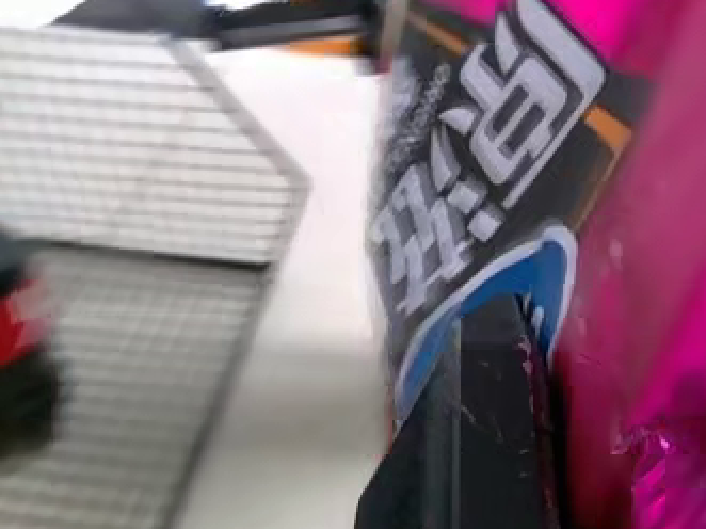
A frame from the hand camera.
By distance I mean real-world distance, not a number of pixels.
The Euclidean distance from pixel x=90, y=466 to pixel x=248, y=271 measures 15.5 cm.
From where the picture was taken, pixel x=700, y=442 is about 5.8 cm away.
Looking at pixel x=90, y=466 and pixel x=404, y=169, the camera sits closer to pixel x=404, y=169.
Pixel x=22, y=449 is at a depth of 41.9 cm.
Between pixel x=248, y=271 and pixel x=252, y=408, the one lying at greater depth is pixel x=248, y=271.
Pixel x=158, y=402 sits 44.9 cm from the camera.
